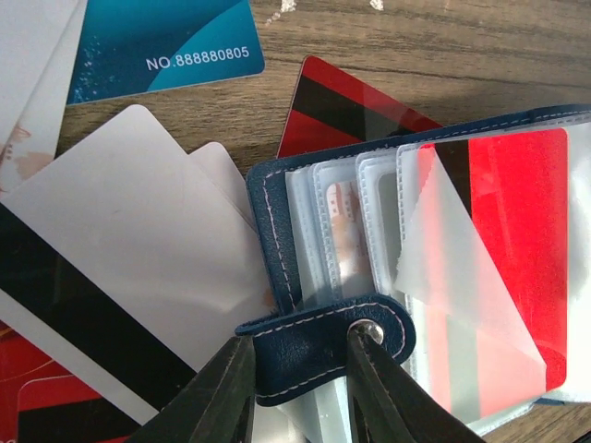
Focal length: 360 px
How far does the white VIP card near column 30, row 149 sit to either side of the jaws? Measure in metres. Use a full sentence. Measured left/right from the fingertips, the white VIP card near column 30, row 149 sits 0.060 metres to the left.
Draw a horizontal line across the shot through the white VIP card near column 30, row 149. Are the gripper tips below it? Yes.
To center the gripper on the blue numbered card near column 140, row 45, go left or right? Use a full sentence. The lateral correction needed for the blue numbered card near column 140, row 45 is to the left.
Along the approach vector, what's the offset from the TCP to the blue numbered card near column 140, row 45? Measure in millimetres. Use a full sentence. The axial distance from the jaws to the blue numbered card near column 140, row 45 is 27 millimetres.
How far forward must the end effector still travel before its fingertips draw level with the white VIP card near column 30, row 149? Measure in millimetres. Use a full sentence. The gripper's remaining advance to be level with the white VIP card near column 30, row 149 is 6 millimetres.
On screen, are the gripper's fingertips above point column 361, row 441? Yes.
